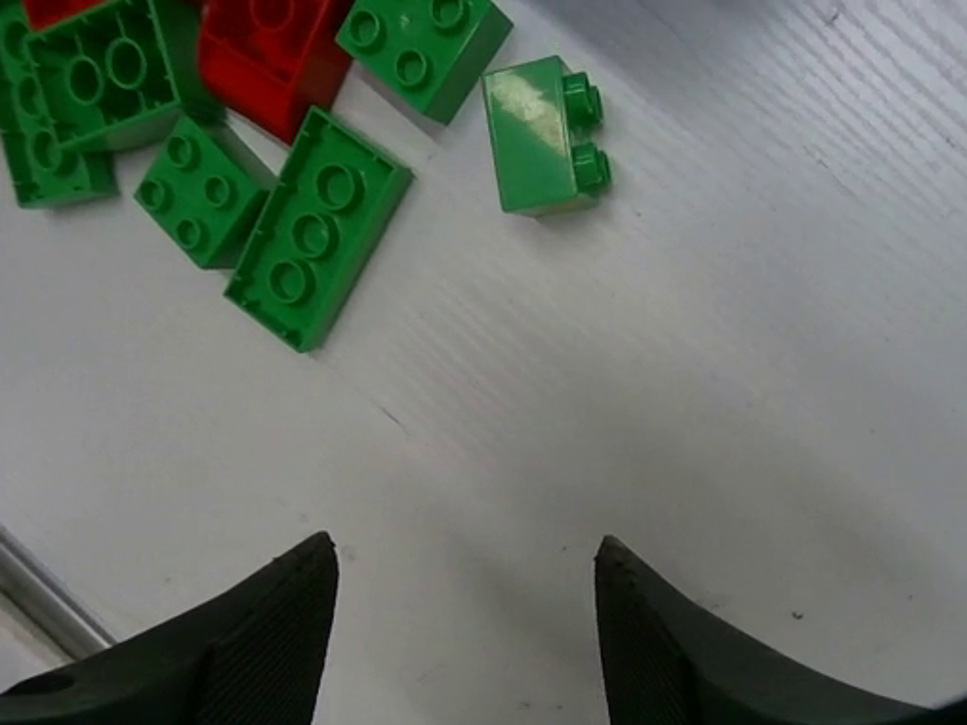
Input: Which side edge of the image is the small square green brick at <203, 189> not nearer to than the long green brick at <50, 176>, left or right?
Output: left
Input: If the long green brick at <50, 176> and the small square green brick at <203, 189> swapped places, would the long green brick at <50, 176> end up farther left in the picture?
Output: no
